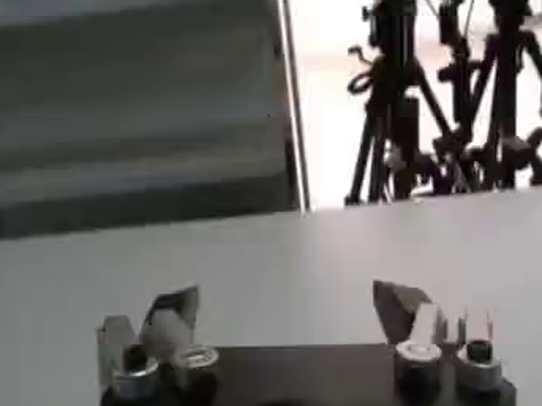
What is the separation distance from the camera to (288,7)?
135.8cm

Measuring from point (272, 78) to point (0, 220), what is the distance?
34.96 inches

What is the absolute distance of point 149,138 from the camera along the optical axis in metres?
1.403

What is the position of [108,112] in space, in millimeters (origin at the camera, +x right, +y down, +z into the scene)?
(-446, -247, 1432)

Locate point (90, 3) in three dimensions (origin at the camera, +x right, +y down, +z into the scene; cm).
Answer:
(-34.0, -37.5, 97.8)

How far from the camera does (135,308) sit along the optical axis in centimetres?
44.0

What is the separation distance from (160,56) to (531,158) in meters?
0.963

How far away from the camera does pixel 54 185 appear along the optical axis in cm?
112.2

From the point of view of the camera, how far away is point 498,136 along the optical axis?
115.9 cm

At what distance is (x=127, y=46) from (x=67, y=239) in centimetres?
89.2

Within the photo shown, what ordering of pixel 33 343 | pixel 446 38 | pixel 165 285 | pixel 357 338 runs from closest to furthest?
pixel 357 338 < pixel 33 343 < pixel 165 285 < pixel 446 38

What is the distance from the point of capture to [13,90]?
1429 mm

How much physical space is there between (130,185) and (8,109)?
595mm

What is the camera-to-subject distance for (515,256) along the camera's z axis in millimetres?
439

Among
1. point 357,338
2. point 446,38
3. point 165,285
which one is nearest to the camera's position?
point 357,338

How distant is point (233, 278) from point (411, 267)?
156 millimetres

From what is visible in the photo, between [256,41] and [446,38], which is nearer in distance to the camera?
[446,38]

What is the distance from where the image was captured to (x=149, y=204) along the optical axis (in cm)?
147.8

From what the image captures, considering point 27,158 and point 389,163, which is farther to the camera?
point 27,158

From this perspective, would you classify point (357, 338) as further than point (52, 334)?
No

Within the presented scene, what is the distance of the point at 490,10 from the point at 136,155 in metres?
0.887

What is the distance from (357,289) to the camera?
42.3 centimetres

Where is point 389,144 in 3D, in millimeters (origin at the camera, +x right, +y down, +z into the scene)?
(256, -126, 1127)
